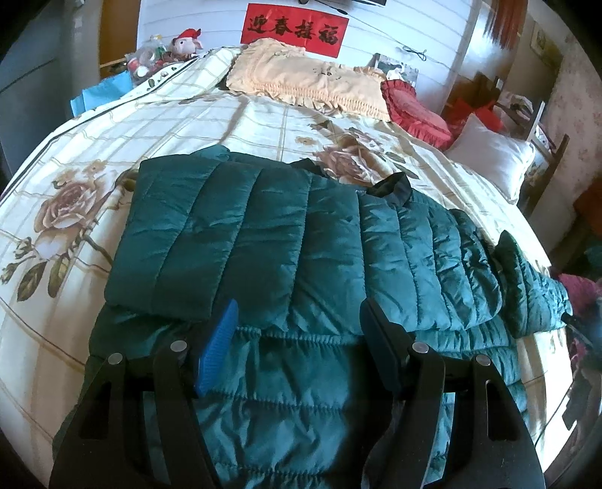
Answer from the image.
- depth reading for the spot at (282, 284): 150 mm.
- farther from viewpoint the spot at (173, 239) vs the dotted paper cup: Not in view.
- the spot at (243, 260) or the spot at (213, 317) farther away: The spot at (243, 260).
- jacket position in the image: (301, 240)
- peach frilled pillow (x, y): (312, 82)
